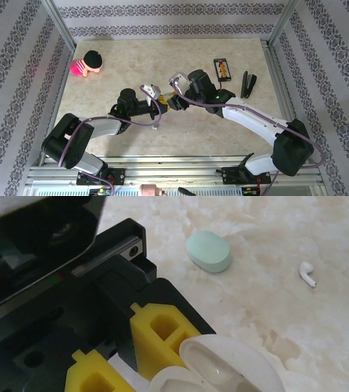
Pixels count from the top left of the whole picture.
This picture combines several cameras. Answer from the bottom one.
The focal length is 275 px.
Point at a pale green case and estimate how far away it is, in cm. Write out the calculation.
Position in the image: (208, 251)
Edges: (188, 239), (230, 264)
Apparent size = √((230 - 188)² + (264 - 239)²) = 49 px
Actual size ≈ 6.1 cm
Distance = focal length · actual size / apparent size = 275 · 6.1 / 49 = 34.2 cm
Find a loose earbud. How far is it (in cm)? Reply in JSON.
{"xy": [305, 268], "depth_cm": 31.9}
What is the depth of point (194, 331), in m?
0.12
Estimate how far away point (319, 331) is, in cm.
28.7
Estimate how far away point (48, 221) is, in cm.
6.1
